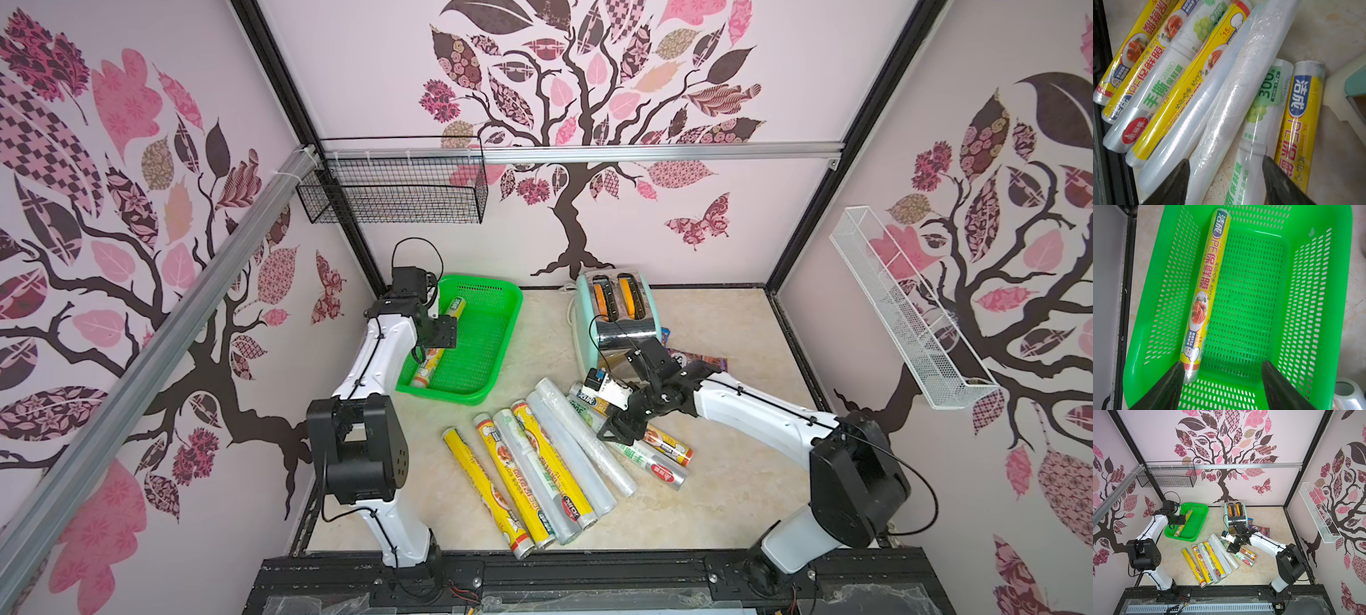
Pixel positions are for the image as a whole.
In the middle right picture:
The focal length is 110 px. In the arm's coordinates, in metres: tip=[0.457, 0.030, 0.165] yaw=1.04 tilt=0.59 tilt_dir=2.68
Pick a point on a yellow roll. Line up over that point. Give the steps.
Yellow roll: at (1207, 289)
Where the gripper would land: (1224, 338)
Error right in the picture ≈ -0.030 m
Error up in the picture ≈ 0.087 m
Picture right, in the arm's axes = (cos(yaw), sin(yaw)) = (cos(1.04), sin(1.04)) = (0.506, 0.862)
Picture up, in the arm's axes = (-sin(yaw), cos(yaw)) = (-0.862, 0.506)
Move = error right · picture right + error up · picture up = -0.030 · (0.506, 0.862) + 0.087 · (-0.862, 0.506) = (-0.090, 0.018) m
New position = tip + move = (0.457, 0.030) + (-0.090, 0.018) = (0.367, 0.048) m
Length of the move = √((-0.090)² + 0.018²) = 0.092 m
Lined up to begin with (within 0.02 m)? 0.092 ≥ 0.02, so no
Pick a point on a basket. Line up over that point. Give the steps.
Basket: at (1304, 293)
Where the gripper would land: (1224, 338)
Error right in the picture ≈ 0.135 m
Error up in the picture ≈ 0.076 m
Picture right, in the arm's axes = (cos(yaw), sin(yaw)) = (cos(1.04), sin(1.04)) = (0.506, 0.862)
Picture up, in the arm's axes = (-sin(yaw), cos(yaw)) = (-0.862, 0.506)
Move = error right · picture right + error up · picture up = 0.135 · (0.506, 0.862) + 0.076 · (-0.862, 0.506) = (0.003, 0.155) m
New position = tip + move = (0.457, 0.030) + (0.003, 0.155) = (0.460, 0.185) m
Length of the move = √(0.003² + 0.155²) = 0.155 m
Lined up to begin with (within 0.02 m)? 0.155 ≥ 0.02, so no
